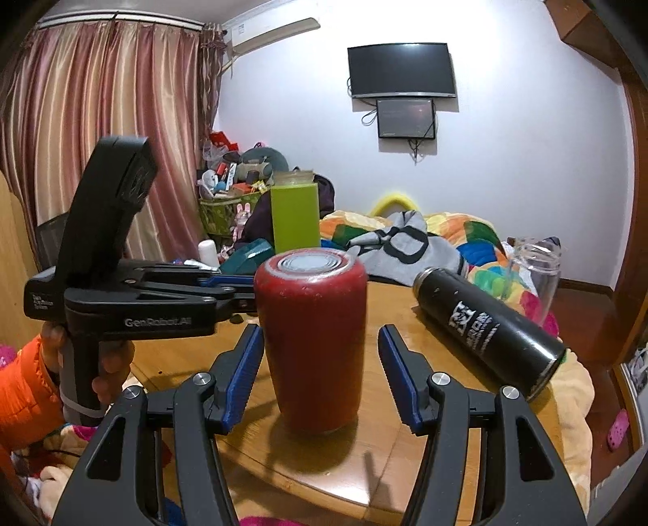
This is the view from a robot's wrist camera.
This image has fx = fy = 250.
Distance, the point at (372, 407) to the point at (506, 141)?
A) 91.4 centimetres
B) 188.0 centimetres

B) 188.0 centimetres

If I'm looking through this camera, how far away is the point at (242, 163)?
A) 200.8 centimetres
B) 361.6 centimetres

A) 200.8 centimetres

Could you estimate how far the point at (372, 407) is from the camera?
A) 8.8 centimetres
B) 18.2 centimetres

B) 18.2 centimetres

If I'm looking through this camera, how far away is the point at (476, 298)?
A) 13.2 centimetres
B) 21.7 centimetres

B) 21.7 centimetres

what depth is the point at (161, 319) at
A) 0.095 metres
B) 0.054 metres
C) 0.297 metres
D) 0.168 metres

A) 0.095 metres

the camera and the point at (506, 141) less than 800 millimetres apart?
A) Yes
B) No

B) No

